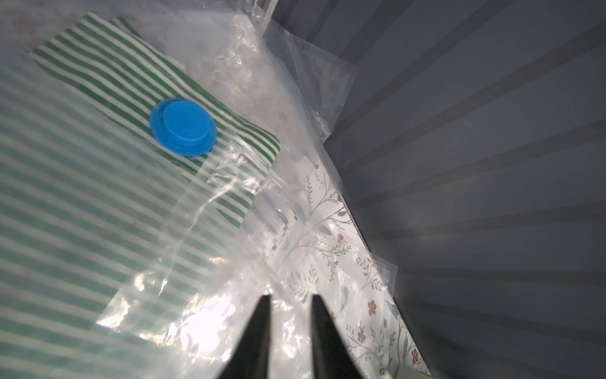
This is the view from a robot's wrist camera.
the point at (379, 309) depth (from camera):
292 mm
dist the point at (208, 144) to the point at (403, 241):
290 mm
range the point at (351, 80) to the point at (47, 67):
306 mm
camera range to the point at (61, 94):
157 mm
